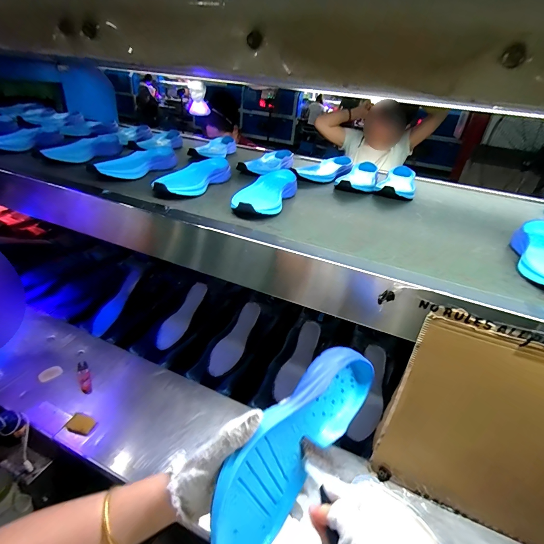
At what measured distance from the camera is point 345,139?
5.272 ft

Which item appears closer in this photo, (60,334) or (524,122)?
(60,334)

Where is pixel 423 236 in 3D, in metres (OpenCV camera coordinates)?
(0.300, -0.070, 0.611)

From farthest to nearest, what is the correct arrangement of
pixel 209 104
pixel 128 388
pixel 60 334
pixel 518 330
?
pixel 209 104 > pixel 60 334 > pixel 128 388 > pixel 518 330

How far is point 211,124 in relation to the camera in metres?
1.627

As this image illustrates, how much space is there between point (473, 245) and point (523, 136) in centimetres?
144.9

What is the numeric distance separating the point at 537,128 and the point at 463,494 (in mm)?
1708

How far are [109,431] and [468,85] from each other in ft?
2.690

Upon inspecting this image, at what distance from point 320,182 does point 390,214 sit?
243mm

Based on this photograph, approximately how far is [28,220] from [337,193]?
162.5cm

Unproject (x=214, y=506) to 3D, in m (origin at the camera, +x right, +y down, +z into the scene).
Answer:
(-0.053, 0.214, 0.281)

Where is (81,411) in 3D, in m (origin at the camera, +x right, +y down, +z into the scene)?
(-0.424, 0.311, 0.685)

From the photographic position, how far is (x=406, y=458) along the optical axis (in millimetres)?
576

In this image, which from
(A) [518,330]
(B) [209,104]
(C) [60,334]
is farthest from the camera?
(B) [209,104]

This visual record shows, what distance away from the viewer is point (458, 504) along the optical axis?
56.4 cm

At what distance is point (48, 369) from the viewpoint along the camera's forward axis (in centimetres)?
75.1

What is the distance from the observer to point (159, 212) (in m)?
0.613

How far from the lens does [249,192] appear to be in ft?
2.231

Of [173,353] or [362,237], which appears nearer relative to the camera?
[362,237]

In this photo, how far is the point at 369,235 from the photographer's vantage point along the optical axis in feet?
1.921

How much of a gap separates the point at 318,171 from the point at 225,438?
83.1 centimetres

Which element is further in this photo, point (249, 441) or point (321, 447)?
point (321, 447)

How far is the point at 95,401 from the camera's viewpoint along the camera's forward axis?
28.08 inches
